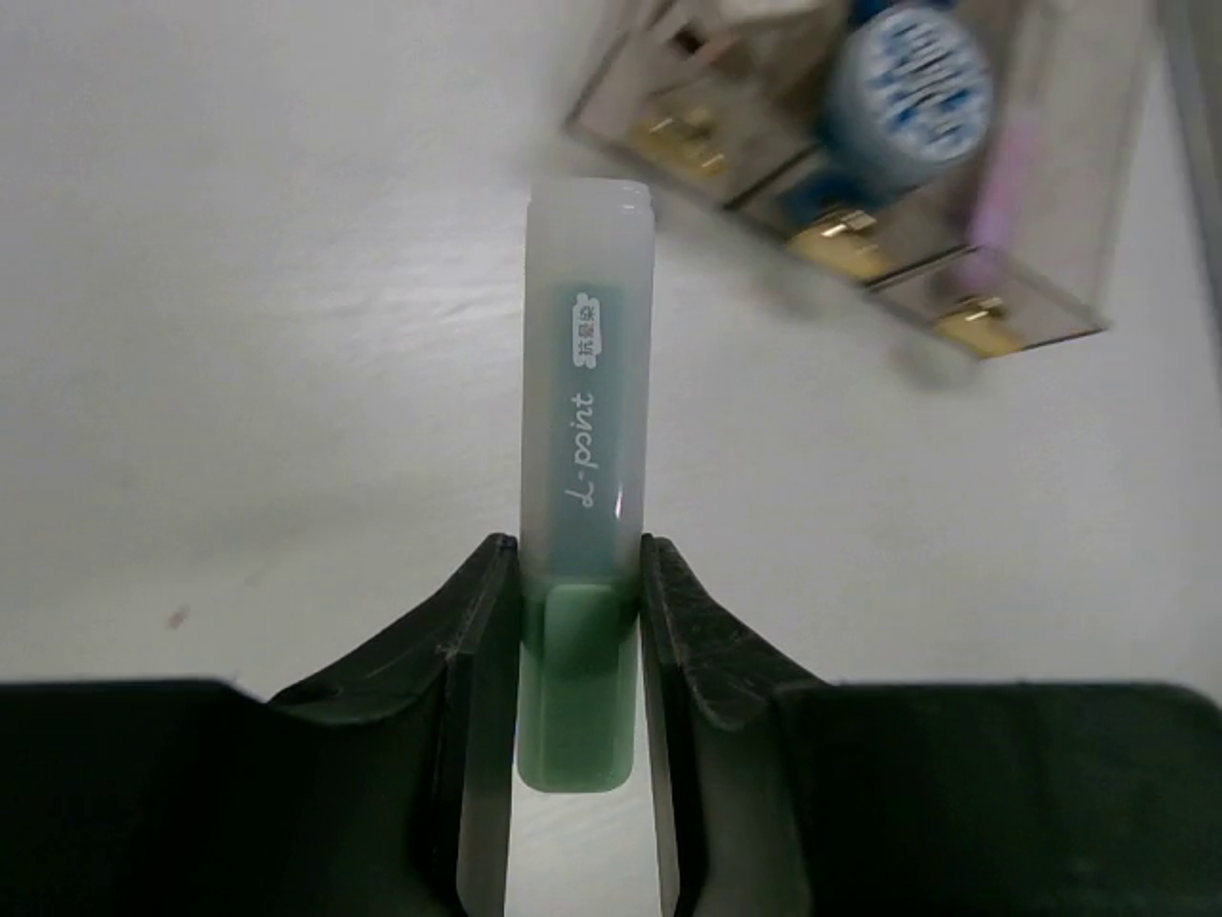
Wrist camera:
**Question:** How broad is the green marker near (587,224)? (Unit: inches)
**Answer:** 0.8 in

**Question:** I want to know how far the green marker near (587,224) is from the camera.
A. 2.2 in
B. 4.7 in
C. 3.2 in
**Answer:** B.

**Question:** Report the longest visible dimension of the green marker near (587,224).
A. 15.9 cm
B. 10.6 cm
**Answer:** B.

